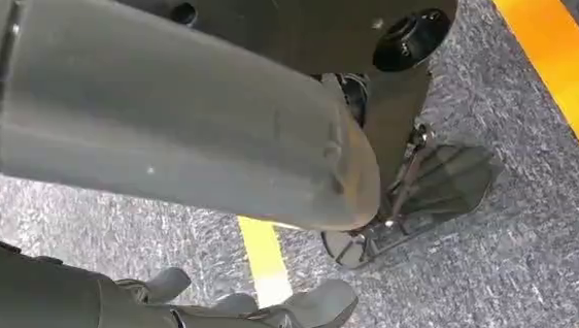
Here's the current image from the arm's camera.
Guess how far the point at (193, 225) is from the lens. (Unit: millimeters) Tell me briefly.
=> The z-distance from the camera to the point at (193, 225) is 855 millimeters.
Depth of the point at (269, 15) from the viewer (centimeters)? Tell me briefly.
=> The estimated depth of the point at (269, 15) from the camera is 17.4 centimeters.
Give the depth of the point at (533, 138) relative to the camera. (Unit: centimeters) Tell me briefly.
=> The point at (533, 138) has a depth from the camera of 63.4 centimeters.
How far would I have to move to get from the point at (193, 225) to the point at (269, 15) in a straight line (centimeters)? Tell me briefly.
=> Taking depth into account, the point at (193, 225) and the point at (269, 15) are 72.7 centimeters apart.
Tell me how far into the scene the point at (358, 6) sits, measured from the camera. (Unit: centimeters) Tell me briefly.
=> Along the camera's viewing axis, the point at (358, 6) is 25.8 centimeters out.
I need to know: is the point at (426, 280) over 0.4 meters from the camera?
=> Yep.
